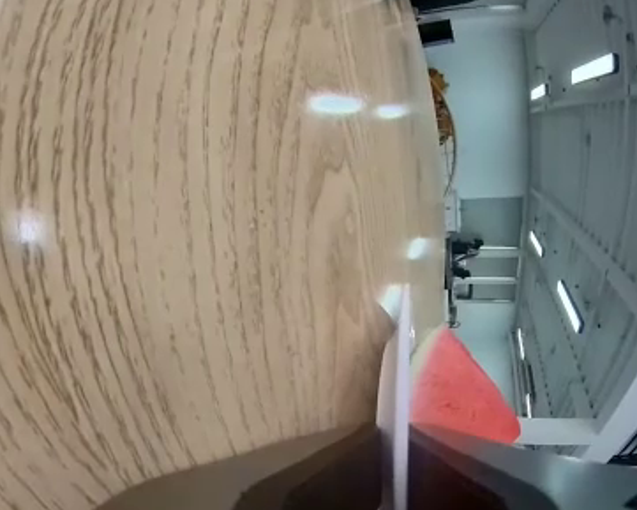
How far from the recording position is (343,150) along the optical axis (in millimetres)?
111

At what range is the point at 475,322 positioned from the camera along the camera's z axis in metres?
3.981

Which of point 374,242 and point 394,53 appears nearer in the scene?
point 374,242

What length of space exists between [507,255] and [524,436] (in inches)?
125.94

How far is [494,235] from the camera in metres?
4.387

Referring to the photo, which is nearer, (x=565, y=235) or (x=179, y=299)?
(x=179, y=299)

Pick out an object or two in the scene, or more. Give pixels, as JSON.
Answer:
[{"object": "wedge", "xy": [457, 383]}, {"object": "plate", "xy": [397, 424]}]

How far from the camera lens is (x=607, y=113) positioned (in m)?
1.756

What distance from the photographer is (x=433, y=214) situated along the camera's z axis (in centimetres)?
31.3

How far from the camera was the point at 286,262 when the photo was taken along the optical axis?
7.8cm

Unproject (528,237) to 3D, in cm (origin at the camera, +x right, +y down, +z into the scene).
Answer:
(381.6, -45.2, 395.9)

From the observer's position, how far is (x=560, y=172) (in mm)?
3180

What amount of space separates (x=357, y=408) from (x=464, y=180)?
6.227 meters

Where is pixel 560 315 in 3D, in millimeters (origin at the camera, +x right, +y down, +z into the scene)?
(3596, 823, 2876)

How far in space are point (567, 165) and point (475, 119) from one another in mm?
2330

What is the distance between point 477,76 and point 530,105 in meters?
1.212

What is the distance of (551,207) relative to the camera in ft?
10.974

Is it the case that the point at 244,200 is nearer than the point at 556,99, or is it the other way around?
the point at 244,200
